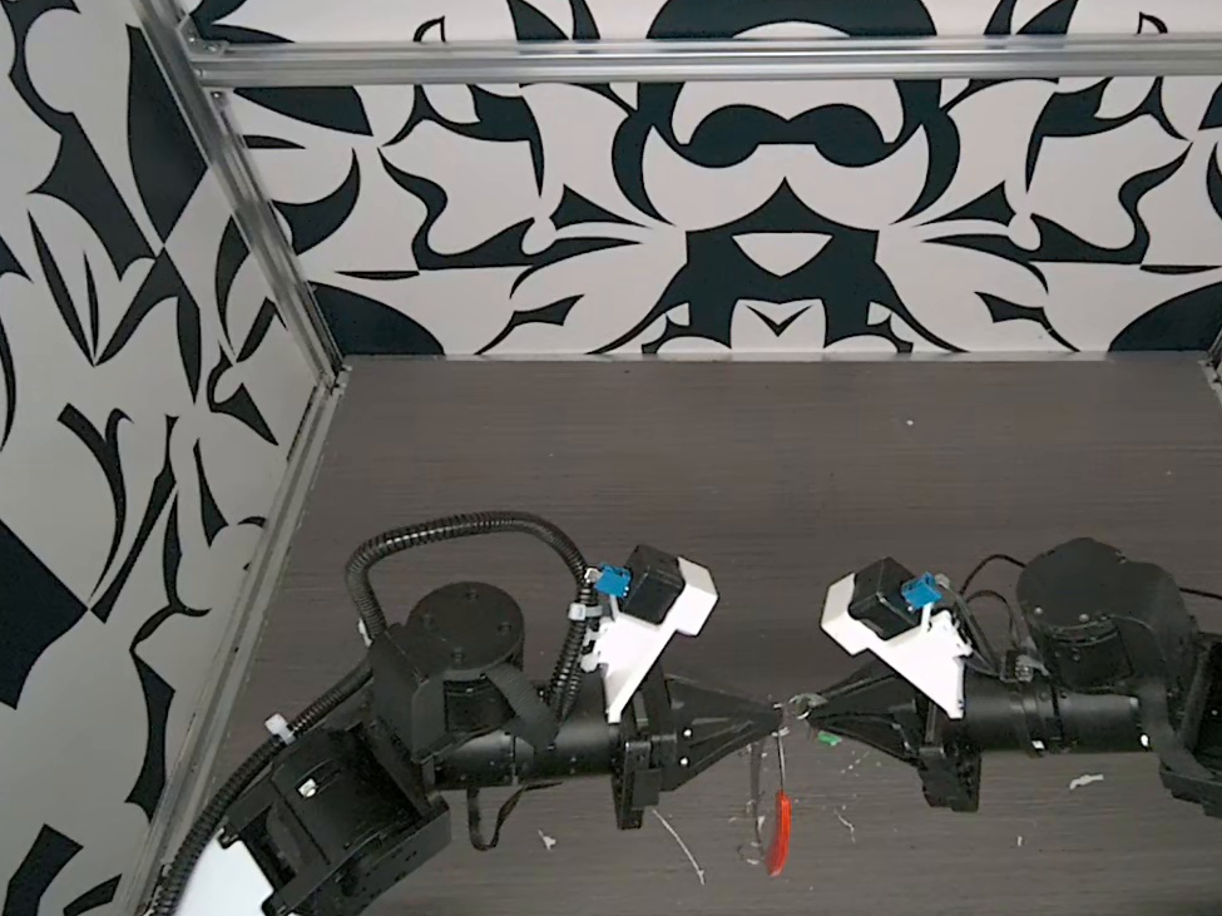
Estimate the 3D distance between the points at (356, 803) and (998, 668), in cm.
33.7
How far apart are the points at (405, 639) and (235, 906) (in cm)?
14.2
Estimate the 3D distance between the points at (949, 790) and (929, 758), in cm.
3.8
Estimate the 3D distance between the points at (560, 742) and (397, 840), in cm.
9.4
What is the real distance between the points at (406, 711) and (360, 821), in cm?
6.4
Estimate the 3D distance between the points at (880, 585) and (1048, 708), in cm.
11.2
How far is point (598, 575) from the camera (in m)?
0.50
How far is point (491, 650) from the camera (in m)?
0.46
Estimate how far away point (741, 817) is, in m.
0.86
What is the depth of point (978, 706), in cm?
51.4
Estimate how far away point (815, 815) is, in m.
0.87
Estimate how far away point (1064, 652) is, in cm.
45.4
